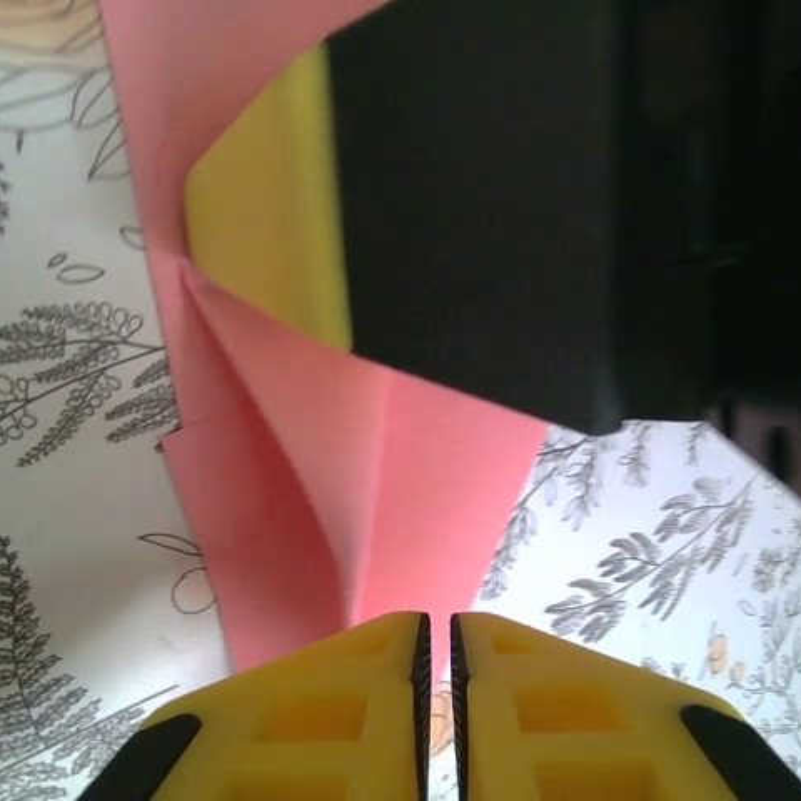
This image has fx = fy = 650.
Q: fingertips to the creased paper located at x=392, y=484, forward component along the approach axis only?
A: Approx. 0.044 m
